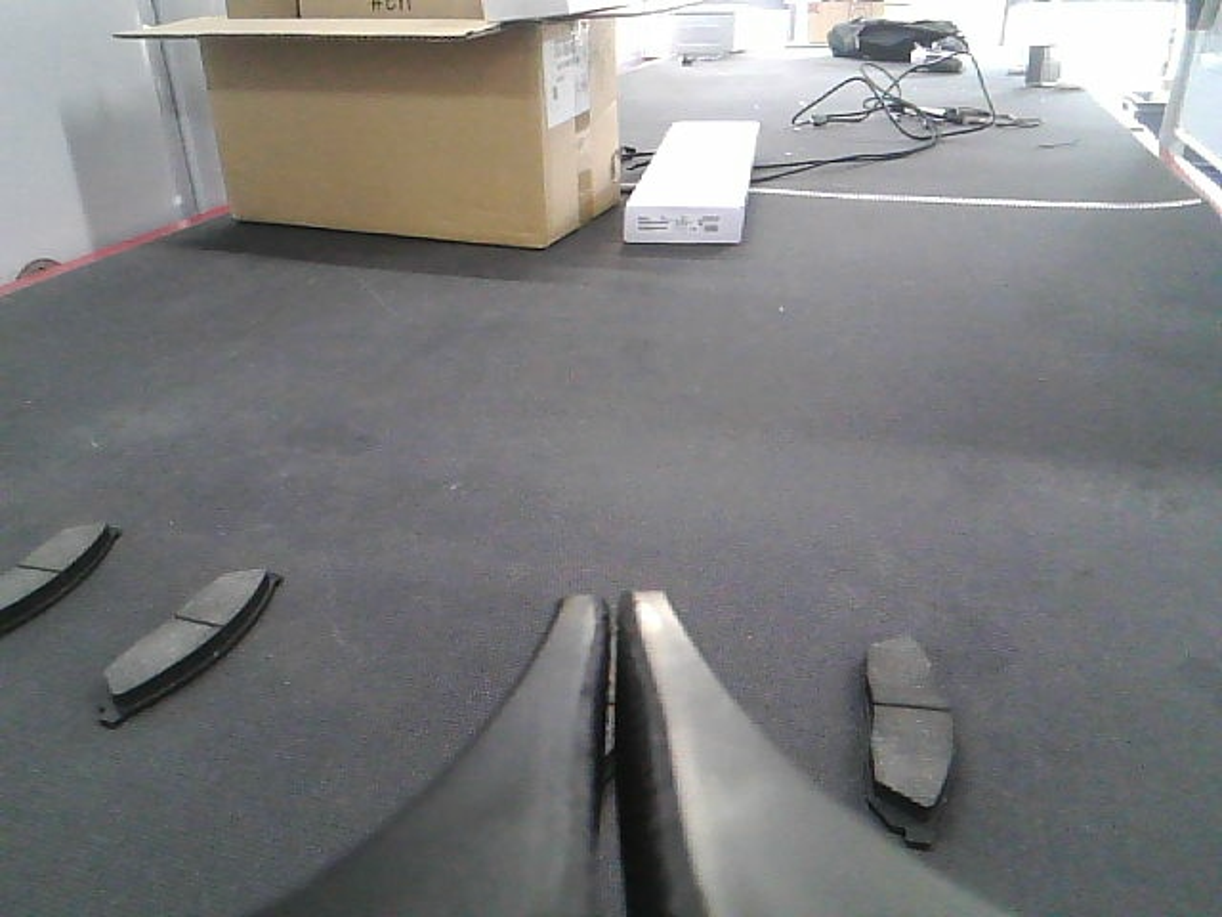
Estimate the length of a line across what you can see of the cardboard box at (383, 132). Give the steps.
Physical size ≈ 50.4 cm
Endpoints: (217, 130), (618, 135)
Apparent size = √((618 - 217)² + (135 - 130)²) = 401 px
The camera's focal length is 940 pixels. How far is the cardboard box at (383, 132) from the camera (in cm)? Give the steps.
Depth = focal length · physical size / apparent size = 940 · 50.4 / 401 = 118.1 cm
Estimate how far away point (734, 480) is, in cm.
61.4
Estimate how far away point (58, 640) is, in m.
0.487
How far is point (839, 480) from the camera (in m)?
0.610
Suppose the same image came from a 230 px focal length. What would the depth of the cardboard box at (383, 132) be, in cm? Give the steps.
Depth = focal length · physical size / apparent size = 230 · 50.4 / 401 = 28.9 cm
